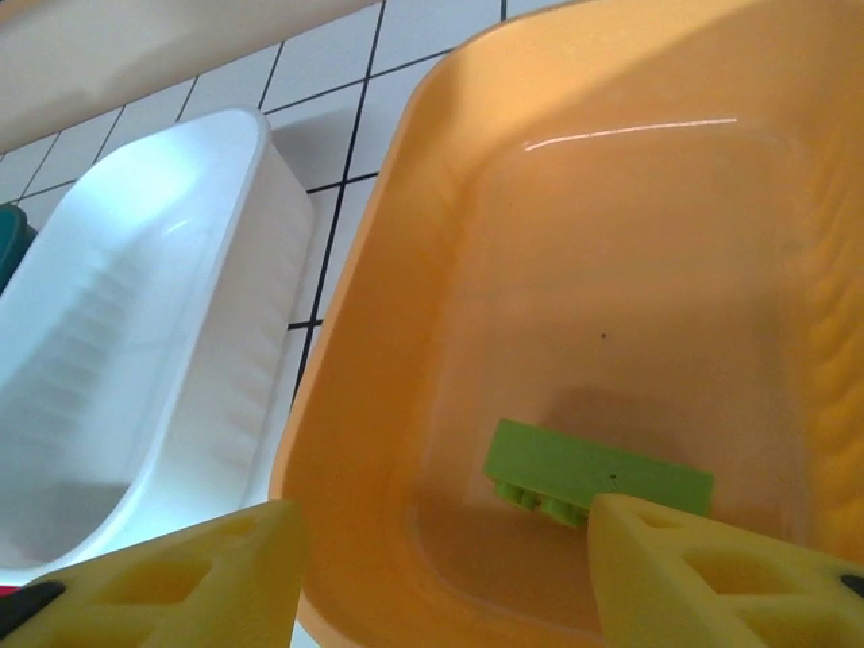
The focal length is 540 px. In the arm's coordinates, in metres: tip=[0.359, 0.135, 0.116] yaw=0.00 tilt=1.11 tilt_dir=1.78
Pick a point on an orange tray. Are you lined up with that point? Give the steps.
Orange tray: pixel (609, 243)
Spot straight below the gripper: (565, 599)
Offset right in the image ≈ 0.040 m
Offset up in the image ≈ 0.133 m
Image right, in the arm's axes = (cos(yaw), sin(yaw)) = (cos(0.00), sin(0.00)) = (1.000, 0.000)
Image up, in the arm's axes = (-sin(yaw), cos(yaw)) = (0.000, 1.000)
Move = offset right * image right + offset up * image up = 0.040 * (1.000, 0.000) + 0.133 * (0.000, 1.000) = (0.040, 0.133) m
New position = tip + move = (0.359, 0.135) + (0.040, 0.133) = (0.399, 0.268) m
Distance to move = sqrt(0.040^2 + 0.133^2) = 0.139 m
Lined up (within 0.02 m)? 0.139 >= 0.02, so no
